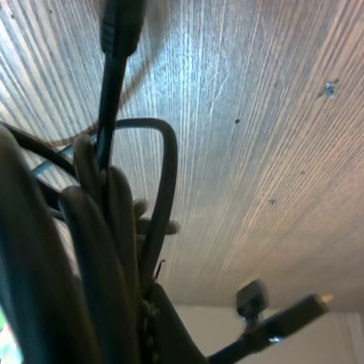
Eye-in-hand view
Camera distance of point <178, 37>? around 155 mm
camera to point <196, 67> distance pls around 171 mm
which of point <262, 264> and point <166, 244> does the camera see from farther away point <262, 264>
